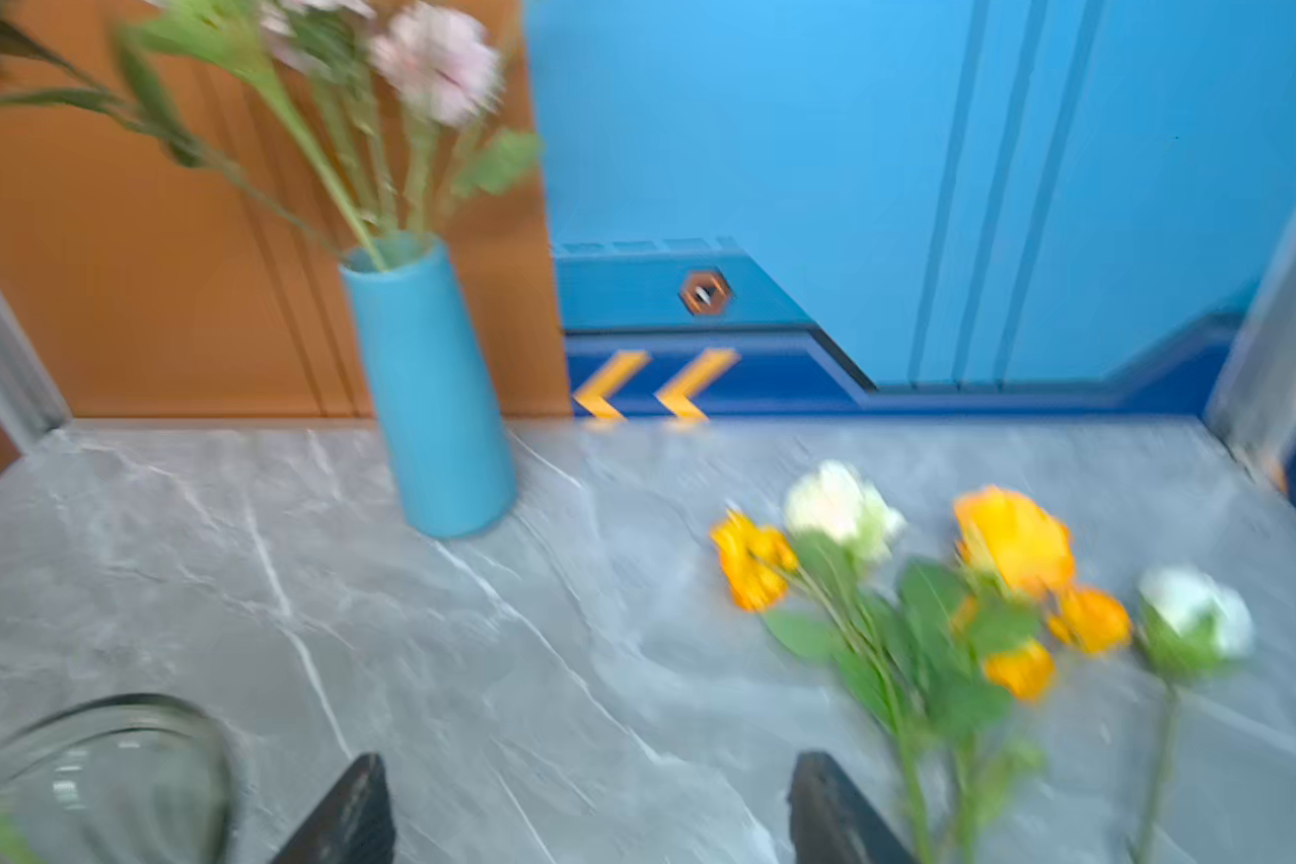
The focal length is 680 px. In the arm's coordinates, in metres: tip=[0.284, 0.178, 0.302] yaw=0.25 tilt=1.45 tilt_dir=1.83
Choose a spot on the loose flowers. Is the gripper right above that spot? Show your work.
Loose flowers: at (955, 612)
Going straight down, the gripper lands: below the picture
Gap right in the picture ≈ 0.209 m
Gap up in the picture ≈ 0.239 m
Picture right, in the arm's axes = (cos(yaw), sin(yaw)) = (cos(0.25), sin(0.25)) = (0.969, 0.247)
Picture up, in the arm's axes = (-sin(yaw), cos(yaw)) = (-0.247, 0.969)
Move = gap right * picture right + gap up * picture up = 0.209 * (0.969, 0.247) + 0.239 * (-0.247, 0.969) = (0.143, 0.283) m
New position = tip + move = (0.284, 0.178) + (0.143, 0.283) = (0.427, 0.461) m
Length of the move = sqrt(0.143^2 + 0.283^2) = 0.317 m
Lined up (within 0.02 m)? 0.317 >= 0.02, so no
